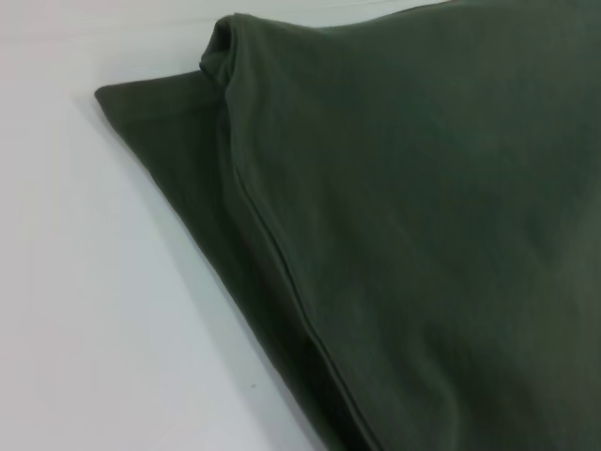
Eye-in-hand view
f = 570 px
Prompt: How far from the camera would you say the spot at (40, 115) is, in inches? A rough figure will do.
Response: 9 in

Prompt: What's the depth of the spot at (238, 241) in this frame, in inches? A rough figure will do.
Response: 9 in

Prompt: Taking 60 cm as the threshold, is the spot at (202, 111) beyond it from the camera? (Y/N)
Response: N

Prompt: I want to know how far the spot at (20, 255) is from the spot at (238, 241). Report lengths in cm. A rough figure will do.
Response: 8 cm

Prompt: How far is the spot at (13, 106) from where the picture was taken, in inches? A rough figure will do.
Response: 9 in

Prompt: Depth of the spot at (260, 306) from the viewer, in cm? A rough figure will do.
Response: 22 cm

